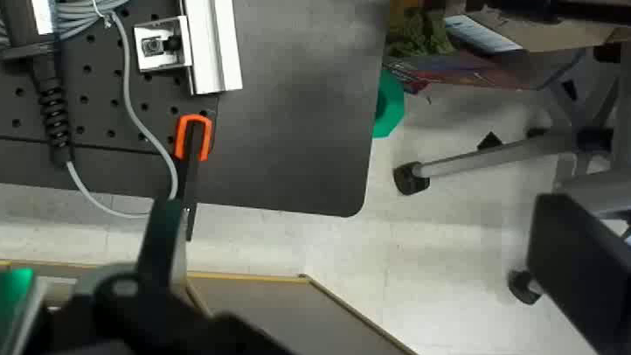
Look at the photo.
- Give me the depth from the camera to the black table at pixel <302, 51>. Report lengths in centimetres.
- 58cm.
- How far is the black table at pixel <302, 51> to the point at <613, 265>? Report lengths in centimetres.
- 47cm.
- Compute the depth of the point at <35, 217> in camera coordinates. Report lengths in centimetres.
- 117cm.
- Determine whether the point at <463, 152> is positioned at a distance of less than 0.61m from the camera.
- No.
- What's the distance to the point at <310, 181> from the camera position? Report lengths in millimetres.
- 595mm.
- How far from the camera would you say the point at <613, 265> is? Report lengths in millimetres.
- 134mm.
